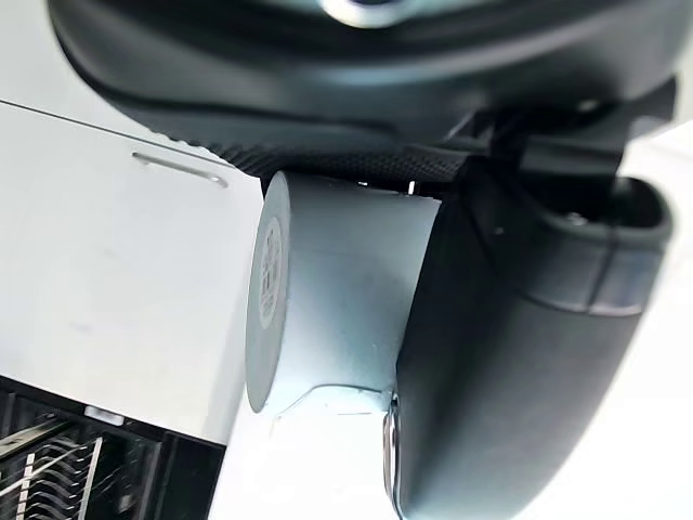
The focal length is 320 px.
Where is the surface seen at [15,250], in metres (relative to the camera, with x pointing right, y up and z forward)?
(-0.566, 0.039, 0.515)

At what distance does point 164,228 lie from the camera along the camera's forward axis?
51.2cm

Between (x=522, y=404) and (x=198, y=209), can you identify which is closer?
(x=522, y=404)

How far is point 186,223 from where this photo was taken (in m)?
0.511

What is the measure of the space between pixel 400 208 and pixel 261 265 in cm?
4.9

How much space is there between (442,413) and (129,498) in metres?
0.719

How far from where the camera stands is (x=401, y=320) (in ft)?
0.266

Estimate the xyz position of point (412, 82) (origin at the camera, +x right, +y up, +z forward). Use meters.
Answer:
(0.006, 0.025, 0.042)

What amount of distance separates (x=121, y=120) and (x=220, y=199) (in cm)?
19.8

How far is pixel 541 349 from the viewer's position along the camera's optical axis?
0.049 metres

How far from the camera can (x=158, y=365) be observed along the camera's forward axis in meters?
0.522

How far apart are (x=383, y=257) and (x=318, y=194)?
0.024m

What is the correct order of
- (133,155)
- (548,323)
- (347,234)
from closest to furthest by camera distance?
(548,323)
(347,234)
(133,155)

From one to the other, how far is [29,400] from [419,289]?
2.467 feet

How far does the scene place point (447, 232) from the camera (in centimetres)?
6.1

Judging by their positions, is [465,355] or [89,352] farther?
[89,352]

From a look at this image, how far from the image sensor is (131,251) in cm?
51.4

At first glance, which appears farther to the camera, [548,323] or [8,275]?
[8,275]

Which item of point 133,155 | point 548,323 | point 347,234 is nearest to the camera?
point 548,323

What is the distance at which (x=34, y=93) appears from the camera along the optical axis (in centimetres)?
50.5

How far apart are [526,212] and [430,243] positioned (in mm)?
25

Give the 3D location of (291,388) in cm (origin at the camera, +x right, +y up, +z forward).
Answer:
(-1.7, -2.8, 7.9)

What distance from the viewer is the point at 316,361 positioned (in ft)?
0.254
